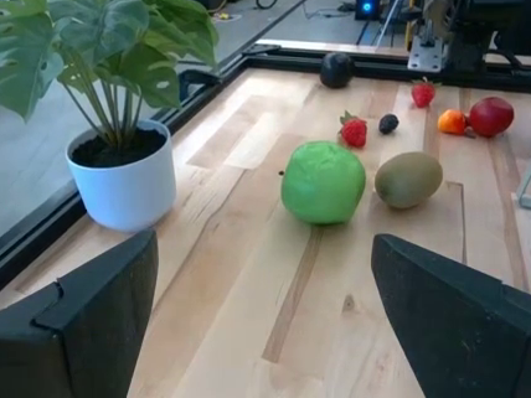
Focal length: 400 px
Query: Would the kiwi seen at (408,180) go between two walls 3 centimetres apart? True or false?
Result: false
